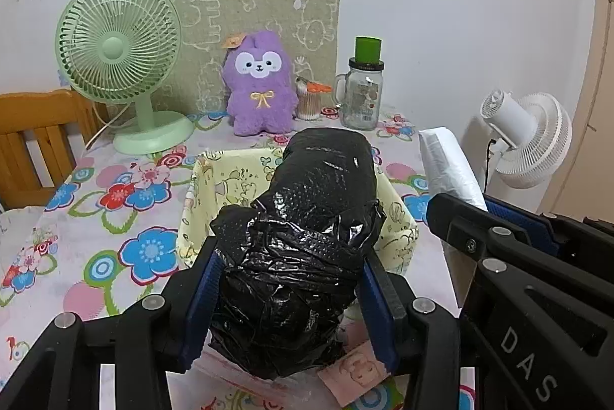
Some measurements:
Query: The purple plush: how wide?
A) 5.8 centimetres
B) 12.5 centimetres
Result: B)
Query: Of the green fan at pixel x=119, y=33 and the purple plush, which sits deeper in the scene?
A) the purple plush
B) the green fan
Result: A)
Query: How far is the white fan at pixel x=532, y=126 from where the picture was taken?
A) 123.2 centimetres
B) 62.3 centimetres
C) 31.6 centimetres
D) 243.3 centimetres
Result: B)
